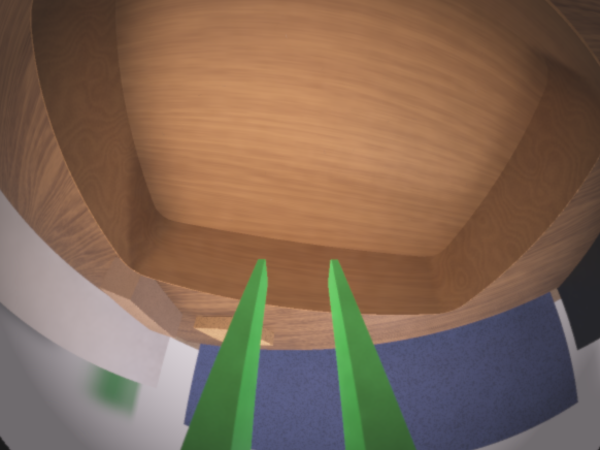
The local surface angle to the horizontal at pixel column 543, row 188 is 90 deg.
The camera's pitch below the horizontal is 42 deg.
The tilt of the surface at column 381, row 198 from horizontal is 0 deg.
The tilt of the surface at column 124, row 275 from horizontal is 90 deg.
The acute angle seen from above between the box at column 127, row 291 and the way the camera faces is 3 deg.
